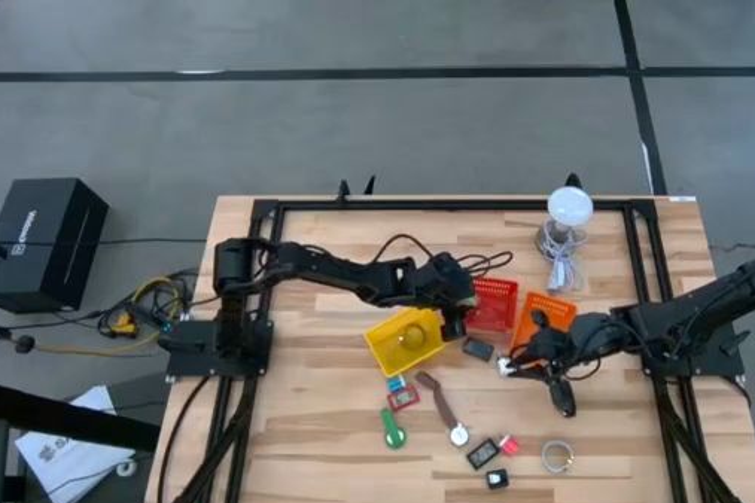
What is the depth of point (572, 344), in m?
0.821
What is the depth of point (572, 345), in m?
0.821
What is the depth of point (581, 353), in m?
0.806
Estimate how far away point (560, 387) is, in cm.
79.7
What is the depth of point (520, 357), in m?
0.877
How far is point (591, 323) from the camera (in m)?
0.745
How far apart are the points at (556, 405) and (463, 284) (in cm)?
27.4
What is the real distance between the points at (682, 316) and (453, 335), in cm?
40.7
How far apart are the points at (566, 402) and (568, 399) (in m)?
0.006
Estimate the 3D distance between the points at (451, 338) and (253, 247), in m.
0.405
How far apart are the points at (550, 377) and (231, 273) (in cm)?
54.7
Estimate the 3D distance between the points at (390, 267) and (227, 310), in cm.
28.7
